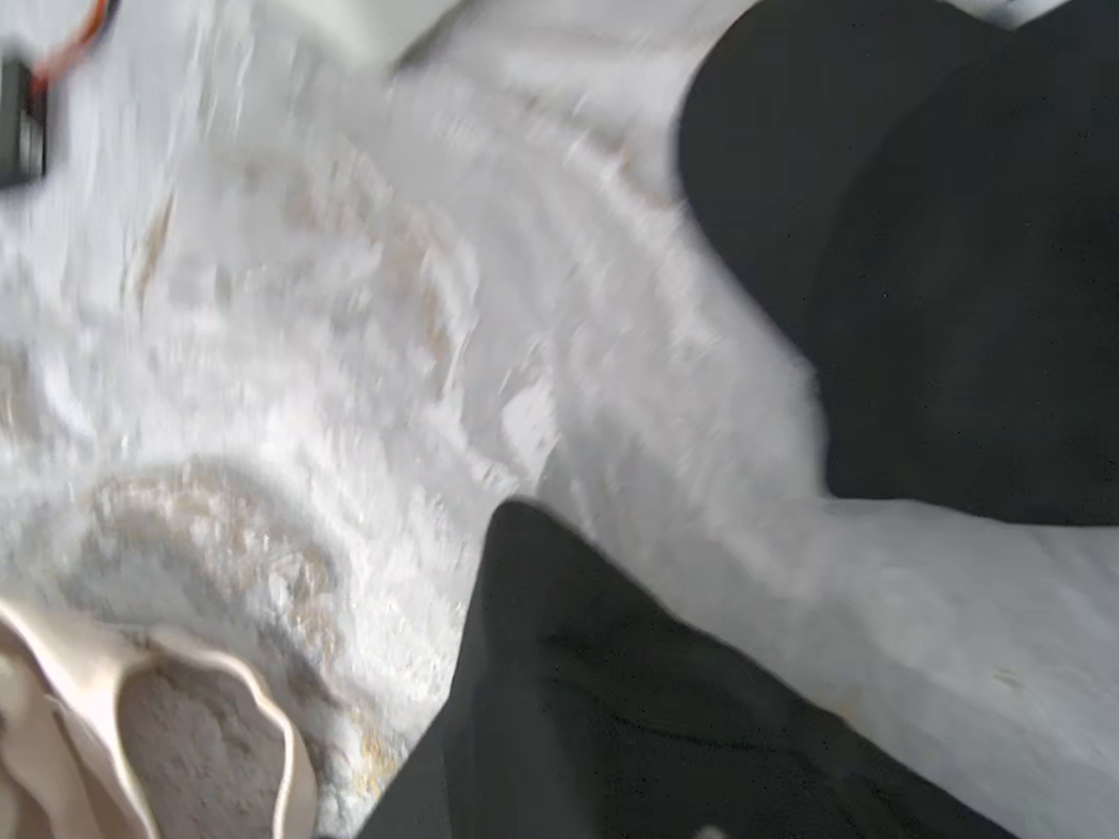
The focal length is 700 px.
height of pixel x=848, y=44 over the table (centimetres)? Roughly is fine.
2
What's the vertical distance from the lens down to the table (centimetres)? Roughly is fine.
24
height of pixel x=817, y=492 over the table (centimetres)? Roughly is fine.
0
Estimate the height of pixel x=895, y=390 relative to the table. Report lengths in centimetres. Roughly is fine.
4
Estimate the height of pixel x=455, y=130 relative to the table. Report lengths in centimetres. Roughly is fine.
0
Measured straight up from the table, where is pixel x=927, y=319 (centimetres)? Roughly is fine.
5
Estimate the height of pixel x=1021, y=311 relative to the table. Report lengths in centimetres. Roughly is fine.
7
